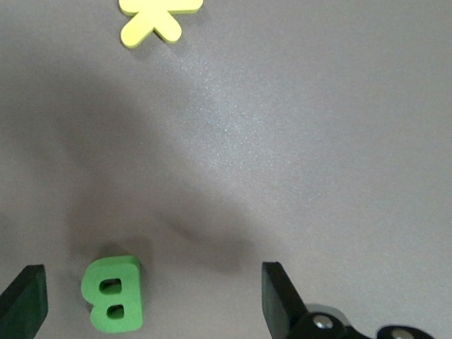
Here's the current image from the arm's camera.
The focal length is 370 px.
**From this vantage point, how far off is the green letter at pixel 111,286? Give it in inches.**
around 6.2 in

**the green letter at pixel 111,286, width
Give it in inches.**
around 0.9 in

